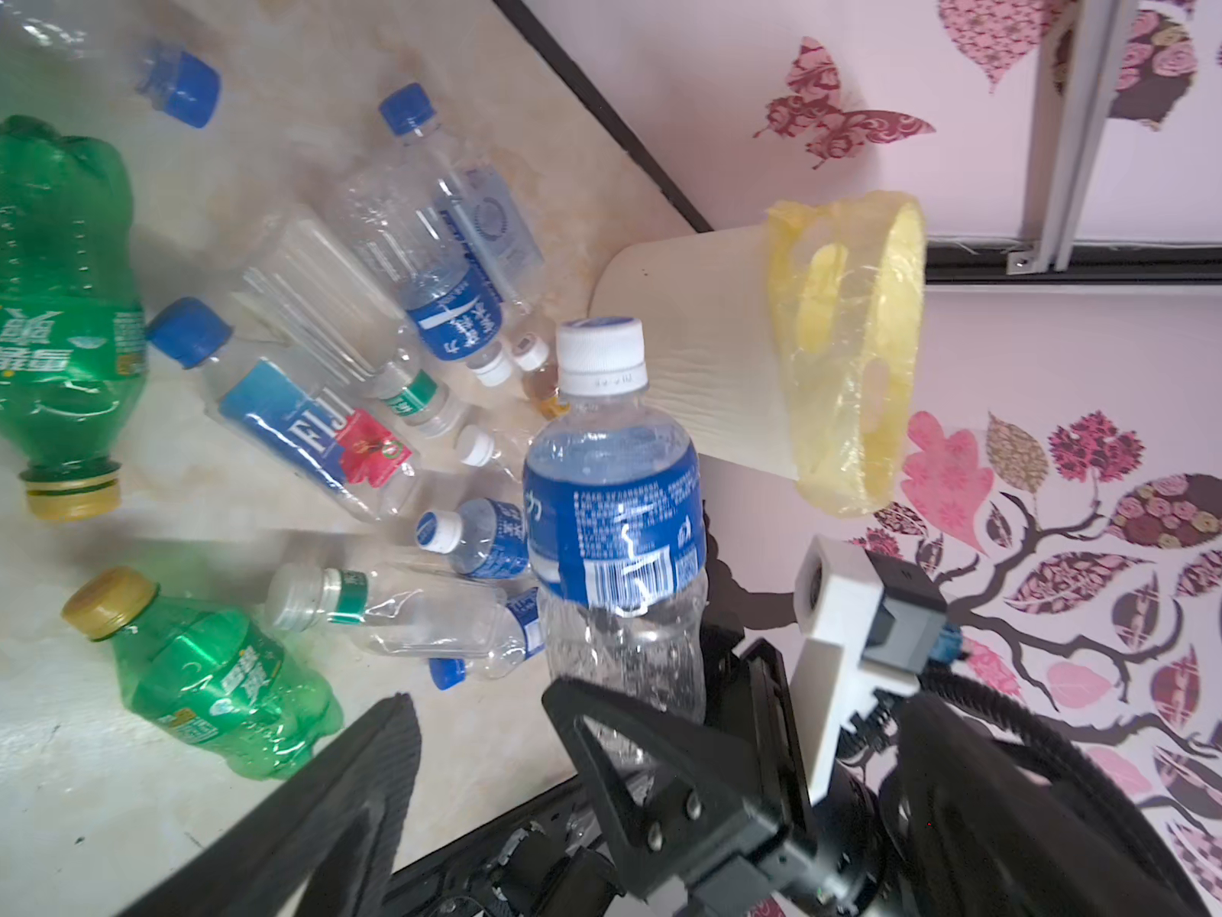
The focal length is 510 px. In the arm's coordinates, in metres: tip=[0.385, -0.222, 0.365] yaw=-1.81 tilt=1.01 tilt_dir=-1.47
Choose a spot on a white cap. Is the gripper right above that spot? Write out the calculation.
White cap: pixel (602, 345)
Where the gripper would land: (119, 471)
Gap right in the picture ~ 0.061 m
Gap up in the picture ~ 0.064 m
Picture right, in the arm's axes = (cos(yaw), sin(yaw)) = (cos(-1.81), sin(-1.81)) = (-0.237, -0.972)
Picture up, in the arm's axes = (-sin(yaw), cos(yaw)) = (0.972, -0.237)
Move = gap right * picture right + gap up * picture up = 0.061 * (-0.237, -0.972) + 0.064 * (0.972, -0.237) = (0.048, -0.074) m
Goal = tip + move = (0.385, -0.222) + (0.048, -0.074) = (0.433, -0.296) m
Distance to move = sqrt(0.048**2 + (-0.074)**2) = 0.088 m
Lined up (within 0.02 m)? 0.088 >= 0.02, so no
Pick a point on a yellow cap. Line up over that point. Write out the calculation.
Yellow cap: pixel (118, 594)
Where the gripper would land: (119, 471)
Gap right in the picture ~ -0.014 m
Gap up in the picture ~ -0.051 m
Picture right, in the arm's axes = (cos(yaw), sin(yaw)) = (cos(-1.81), sin(-1.81)) = (-0.237, -0.972)
Picture up, in the arm's axes = (-sin(yaw), cos(yaw)) = (0.972, -0.237)
Move = gap right * picture right + gap up * picture up = -0.014 * (-0.237, -0.972) + (-0.051) * (0.972, -0.237) = (-0.046, 0.026) m
Goal = tip + move = (0.385, -0.222) + (-0.046, 0.026) = (0.339, -0.196) m
Distance to move = sqrt((-0.046)**2 + 0.026**2) = 0.053 m
Lined up before the move (within 0.02 m)? 0.053 >= 0.02, so no
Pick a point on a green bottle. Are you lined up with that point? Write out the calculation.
Green bottle: pixel (210, 679)
Where the gripper would land: (119, 471)
Gap right in the picture ~ 0.011 m
Gap up in the picture ~ -0.102 m
Picture right, in the arm's axes = (cos(yaw), sin(yaw)) = (cos(-1.81), sin(-1.81)) = (-0.237, -0.972)
Picture up, in the arm's axes = (-sin(yaw), cos(yaw)) = (0.972, -0.237)
Move = gap right * picture right + gap up * picture up = 0.011 * (-0.237, -0.972) + (-0.102) * (0.972, -0.237) = (-0.102, 0.013) m
Goal = tip + move = (0.385, -0.222) + (-0.102, 0.013) = (0.283, -0.209) m
Distance to move = sqrt((-0.102)**2 + 0.013**2) = 0.103 m
Lined up (within 0.02 m)? 0.103 >= 0.02, so no
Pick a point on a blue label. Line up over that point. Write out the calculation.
Blue label: pixel (617, 539)
Where the gripper would land: (119, 471)
Gap right in the picture ~ 0.058 m
Gap up in the picture ~ 0.006 m (measured in the arm's xy plane; from this camera angle, the point appears below the landing spot)
Picture right, in the arm's axes = (cos(yaw), sin(yaw)) = (cos(-1.81), sin(-1.81)) = (-0.237, -0.972)
Picture up, in the arm's axes = (-sin(yaw), cos(yaw)) = (0.972, -0.237)
Move = gap right * picture right + gap up * picture up = 0.058 * (-0.237, -0.972) + 0.006 * (0.972, -0.237) = (-0.008, -0.058) m
Goal = tip + move = (0.385, -0.222) + (-0.008, -0.058) = (0.377, -0.280) m
Distance to move = sqrt((-0.008)**2 + (-0.058)**2) = 0.059 m
Lined up before the move (within 0.02 m)? 0.059 >= 0.02, so no
